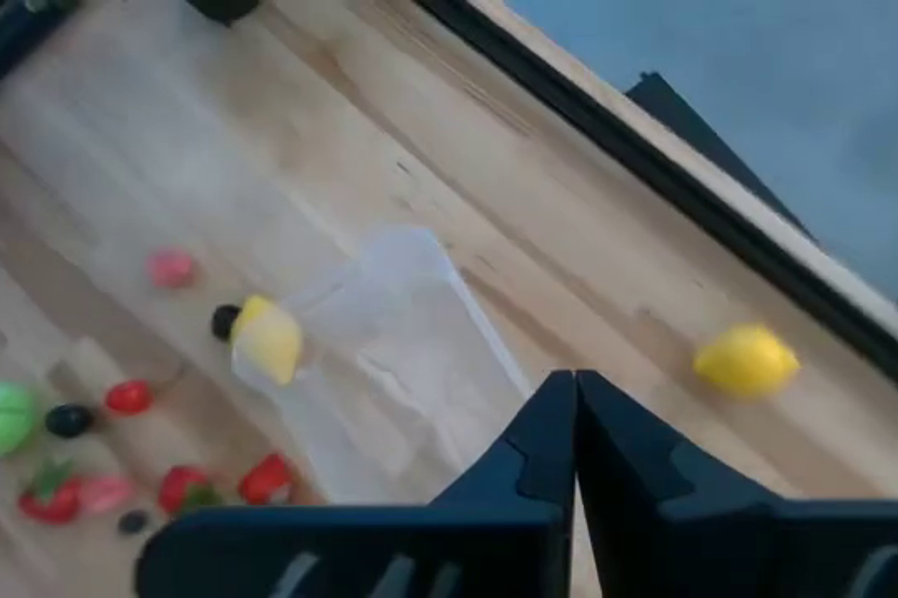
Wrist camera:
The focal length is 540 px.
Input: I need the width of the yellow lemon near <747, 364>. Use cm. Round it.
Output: 5
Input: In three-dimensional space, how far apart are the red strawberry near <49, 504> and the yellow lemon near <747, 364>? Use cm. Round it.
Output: 47
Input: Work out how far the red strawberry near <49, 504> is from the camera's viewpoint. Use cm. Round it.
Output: 36
